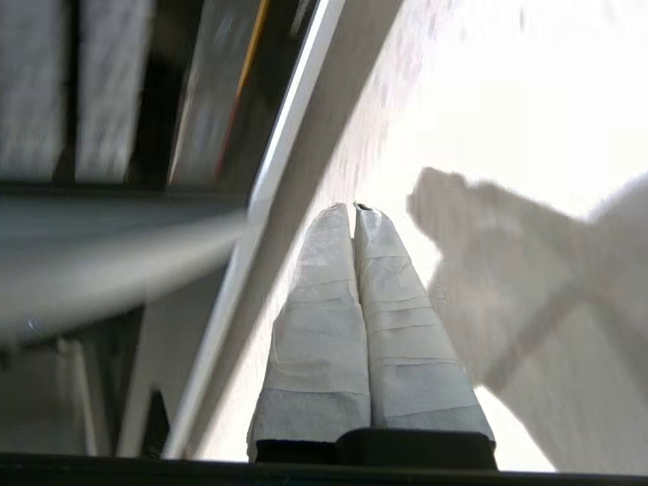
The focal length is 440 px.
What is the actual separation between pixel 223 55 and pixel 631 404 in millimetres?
136

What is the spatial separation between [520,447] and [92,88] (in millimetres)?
151

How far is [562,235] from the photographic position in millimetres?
106

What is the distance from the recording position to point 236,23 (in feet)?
0.402

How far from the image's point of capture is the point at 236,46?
0.128 metres

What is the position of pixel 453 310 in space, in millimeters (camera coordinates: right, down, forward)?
(39, 20, 132)

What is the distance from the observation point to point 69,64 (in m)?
0.109

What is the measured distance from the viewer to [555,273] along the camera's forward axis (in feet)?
0.352

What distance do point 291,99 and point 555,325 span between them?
10.7cm

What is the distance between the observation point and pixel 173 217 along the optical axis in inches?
6.02

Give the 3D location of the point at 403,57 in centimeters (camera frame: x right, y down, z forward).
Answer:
(2.6, -6.1, 14.5)

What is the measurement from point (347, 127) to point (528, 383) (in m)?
0.108

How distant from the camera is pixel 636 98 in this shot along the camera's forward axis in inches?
3.65

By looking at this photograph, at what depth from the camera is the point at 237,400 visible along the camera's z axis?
26.6 cm

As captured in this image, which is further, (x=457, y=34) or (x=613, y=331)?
(x=457, y=34)

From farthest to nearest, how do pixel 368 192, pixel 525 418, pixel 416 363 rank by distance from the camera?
pixel 368 192 > pixel 525 418 > pixel 416 363

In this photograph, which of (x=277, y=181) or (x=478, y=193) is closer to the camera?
(x=478, y=193)

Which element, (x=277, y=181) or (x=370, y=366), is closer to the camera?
(x=370, y=366)

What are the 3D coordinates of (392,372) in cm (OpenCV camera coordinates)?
(1.2, 2.2, 7.5)

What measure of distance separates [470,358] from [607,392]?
0.036 m

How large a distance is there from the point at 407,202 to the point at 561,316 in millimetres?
59

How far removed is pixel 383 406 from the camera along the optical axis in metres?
0.070

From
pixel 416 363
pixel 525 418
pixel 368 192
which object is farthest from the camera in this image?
pixel 368 192
